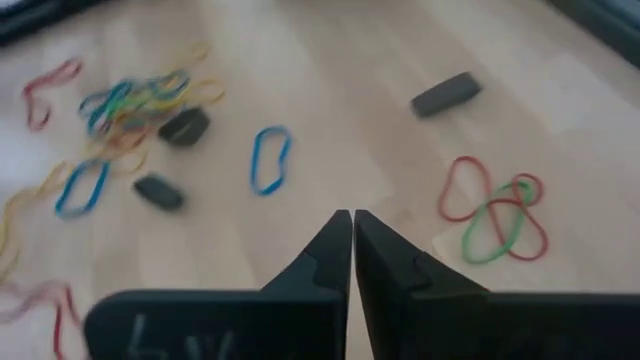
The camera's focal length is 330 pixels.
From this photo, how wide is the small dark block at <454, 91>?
Around 2.2cm
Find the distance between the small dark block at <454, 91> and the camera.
Around 29.1cm
